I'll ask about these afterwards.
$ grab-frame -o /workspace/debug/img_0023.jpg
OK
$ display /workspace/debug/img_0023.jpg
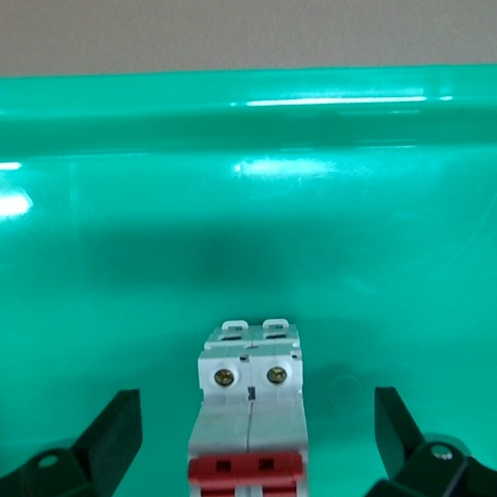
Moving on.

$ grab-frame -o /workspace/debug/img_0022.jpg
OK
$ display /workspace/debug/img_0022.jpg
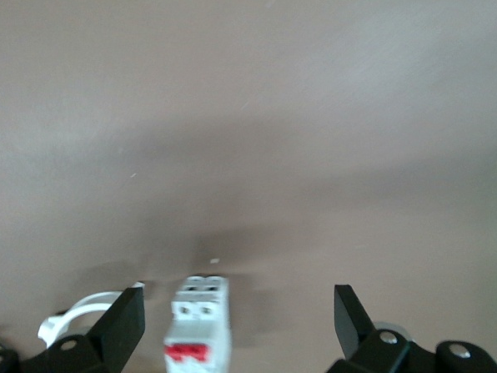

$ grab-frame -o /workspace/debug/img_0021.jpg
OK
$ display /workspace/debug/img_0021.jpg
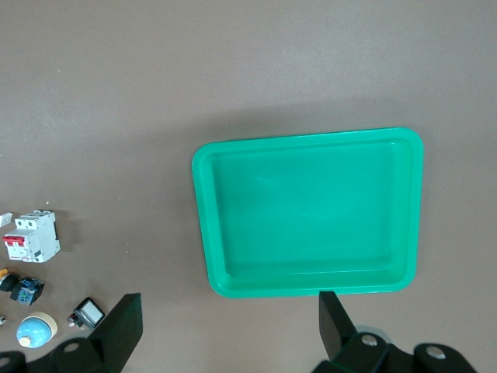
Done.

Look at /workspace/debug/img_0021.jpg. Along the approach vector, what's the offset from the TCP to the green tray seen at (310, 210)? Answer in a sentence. Looking down the gripper's axis, the fingertips are behind the green tray seen at (310, 210) by 319 millimeters.
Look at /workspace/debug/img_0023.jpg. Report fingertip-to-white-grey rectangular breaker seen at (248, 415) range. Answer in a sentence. Measured from the fingertips, the white-grey rectangular breaker seen at (248, 415) is 31 millimeters away.
